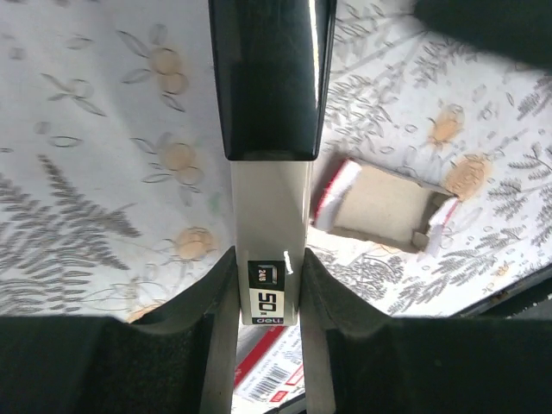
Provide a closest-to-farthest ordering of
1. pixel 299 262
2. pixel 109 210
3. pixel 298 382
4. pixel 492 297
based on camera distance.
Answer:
pixel 299 262
pixel 109 210
pixel 298 382
pixel 492 297

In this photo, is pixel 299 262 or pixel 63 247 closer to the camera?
pixel 299 262

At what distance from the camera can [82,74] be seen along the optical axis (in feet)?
0.39

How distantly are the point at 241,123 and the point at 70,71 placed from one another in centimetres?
7.2

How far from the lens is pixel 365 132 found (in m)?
0.16

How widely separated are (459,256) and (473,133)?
85 millimetres

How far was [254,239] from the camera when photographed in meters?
0.12

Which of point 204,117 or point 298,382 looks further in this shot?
point 298,382

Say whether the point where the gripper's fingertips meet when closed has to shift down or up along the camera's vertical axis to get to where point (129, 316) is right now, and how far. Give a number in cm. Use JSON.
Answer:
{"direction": "down", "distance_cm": 3.6}

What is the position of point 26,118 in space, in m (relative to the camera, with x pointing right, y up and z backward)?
(-0.090, 0.033, -0.119)

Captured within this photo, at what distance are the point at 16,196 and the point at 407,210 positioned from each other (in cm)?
18.5

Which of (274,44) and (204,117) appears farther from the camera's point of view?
(204,117)

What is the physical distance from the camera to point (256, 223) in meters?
0.11

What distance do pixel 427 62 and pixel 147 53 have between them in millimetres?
120

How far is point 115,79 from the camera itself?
121 millimetres

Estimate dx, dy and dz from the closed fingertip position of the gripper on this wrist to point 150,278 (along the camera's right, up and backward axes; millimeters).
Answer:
(-59, -14, -15)

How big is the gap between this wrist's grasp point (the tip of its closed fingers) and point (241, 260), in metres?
0.03

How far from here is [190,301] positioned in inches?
3.37

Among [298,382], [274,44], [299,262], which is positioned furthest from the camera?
[298,382]

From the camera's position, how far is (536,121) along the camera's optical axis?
7.29 inches

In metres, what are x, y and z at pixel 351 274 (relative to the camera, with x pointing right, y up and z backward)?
(0.044, -0.038, -0.201)

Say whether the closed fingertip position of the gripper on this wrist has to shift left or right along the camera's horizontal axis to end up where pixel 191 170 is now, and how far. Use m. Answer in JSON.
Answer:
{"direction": "left", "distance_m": 0.034}

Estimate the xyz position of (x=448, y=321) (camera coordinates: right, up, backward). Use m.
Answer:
(0.017, -0.011, -0.034)

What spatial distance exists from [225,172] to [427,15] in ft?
0.36

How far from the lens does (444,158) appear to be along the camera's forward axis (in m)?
0.18

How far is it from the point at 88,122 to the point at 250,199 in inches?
2.81

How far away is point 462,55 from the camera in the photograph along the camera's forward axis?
15.4 cm
